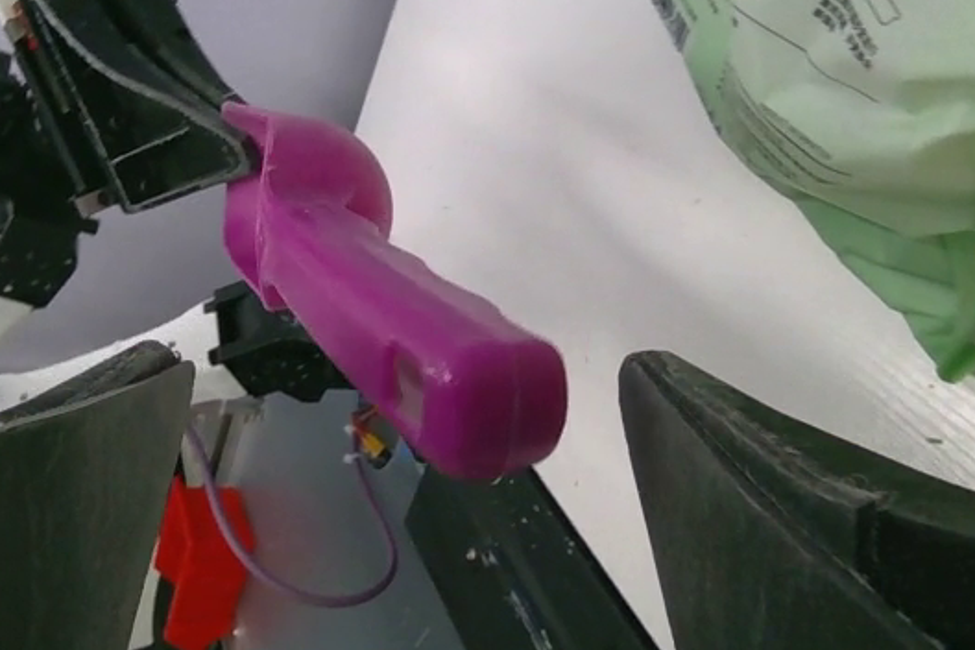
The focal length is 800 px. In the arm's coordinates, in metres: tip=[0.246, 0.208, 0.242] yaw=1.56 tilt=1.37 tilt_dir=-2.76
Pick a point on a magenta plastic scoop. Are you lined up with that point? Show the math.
Magenta plastic scoop: at (447, 366)
Where the gripper would land, going straight down: (403, 350)
Offset right in the picture: about 0.037 m
Offset up in the picture: about -0.008 m
Picture right, in the arm's axes = (cos(yaw), sin(yaw)) = (cos(1.56), sin(1.56)) = (0.011, 1.000)
Picture up, in the arm's axes = (-sin(yaw), cos(yaw)) = (-1.000, 0.011)
Move = offset right * picture right + offset up * picture up = 0.037 * (0.011, 1.000) + (-0.008) * (-1.000, 0.011) = (0.008, 0.037) m
New position = tip + move = (0.246, 0.208) + (0.008, 0.037) = (0.254, 0.245) m
Distance to move = sqrt(0.008^2 + 0.037^2) = 0.038 m
Lined up (within 0.02 m)? 0.038 >= 0.02, so no
